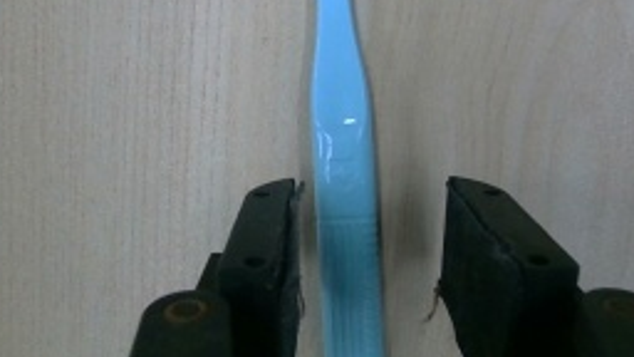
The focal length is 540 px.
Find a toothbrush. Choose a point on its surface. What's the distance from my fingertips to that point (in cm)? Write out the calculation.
Where the fingertips would meet: pixel (375, 219), depth ≈ 11.4 cm
Toothbrush: pixel (343, 115), depth ≈ 11.4 cm
Forward = object depth - fingertip depth = 11.4 - 11.4 = 0.0 cm
Right of the fingertips ≈ -0.7 cm
Down from the fingertips ≈ -2.2 cm
Distance = √(forward² + right² + down²) = √(0.0² + (-0.7)² + (-2.2)²) = 2.3 cm
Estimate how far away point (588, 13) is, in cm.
11.4
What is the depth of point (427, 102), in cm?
11.7
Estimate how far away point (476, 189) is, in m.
0.091
